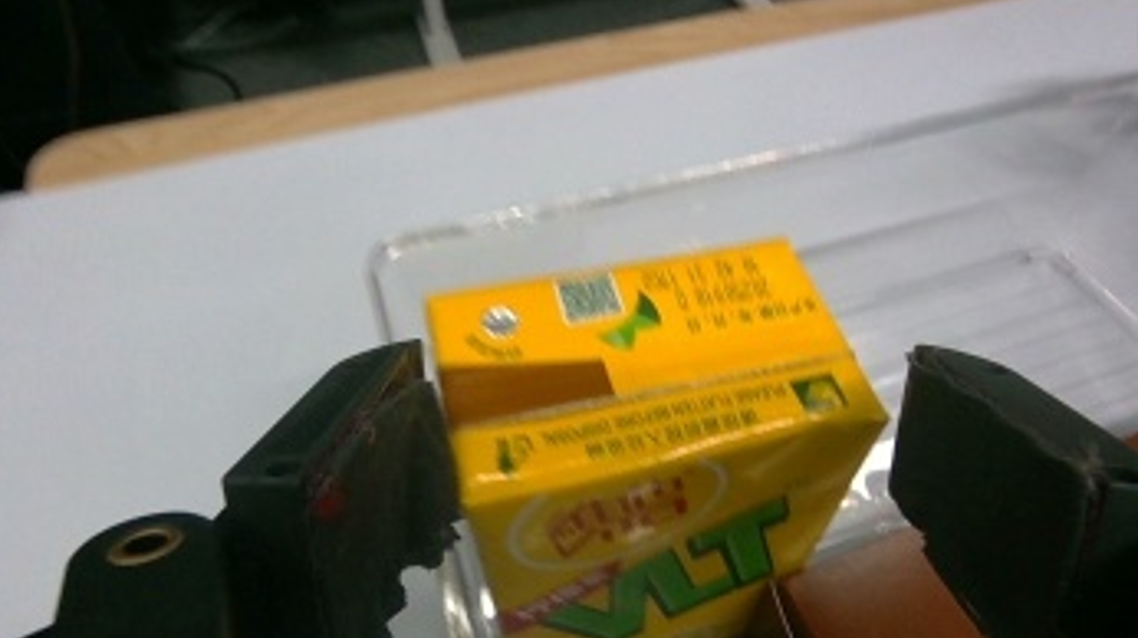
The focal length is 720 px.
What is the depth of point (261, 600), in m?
0.069
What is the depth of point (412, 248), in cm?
29.2
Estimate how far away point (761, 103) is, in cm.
35.6
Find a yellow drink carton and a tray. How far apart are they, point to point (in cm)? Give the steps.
Yellow drink carton: pixel (669, 416), depth ≈ 10.3 cm
Tray: pixel (948, 215), depth ≈ 30.3 cm
Offset in the image plane ≈ 15.7 cm
Depth offset = 30.3 − 10.3 = 20.0 cm
Total distance = √(offset in the image plane² + depth offset²) = √(15.7² + 20.0²) = 25.4 cm
